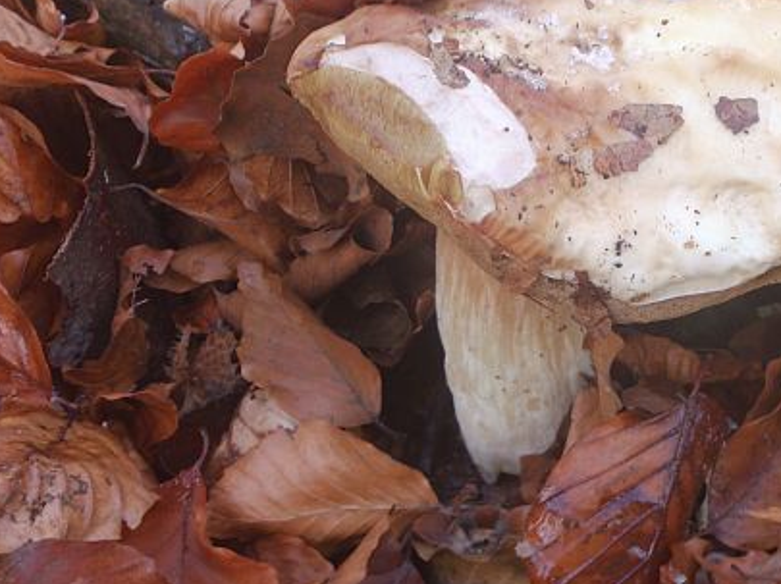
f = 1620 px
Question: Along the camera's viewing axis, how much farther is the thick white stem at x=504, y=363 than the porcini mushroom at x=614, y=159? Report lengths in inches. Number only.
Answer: 3.0

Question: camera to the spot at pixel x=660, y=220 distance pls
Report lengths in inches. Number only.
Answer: 13.4

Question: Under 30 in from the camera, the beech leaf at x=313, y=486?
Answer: Yes

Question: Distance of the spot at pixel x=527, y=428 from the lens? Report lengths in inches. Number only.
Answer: 17.0

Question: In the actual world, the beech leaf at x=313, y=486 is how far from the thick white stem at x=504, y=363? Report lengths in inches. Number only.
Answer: 2.3

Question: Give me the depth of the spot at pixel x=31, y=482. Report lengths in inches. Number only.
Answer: 15.2

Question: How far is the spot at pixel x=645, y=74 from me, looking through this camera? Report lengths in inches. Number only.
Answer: 14.0

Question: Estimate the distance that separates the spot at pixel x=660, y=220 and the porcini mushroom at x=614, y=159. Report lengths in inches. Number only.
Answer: 0.7

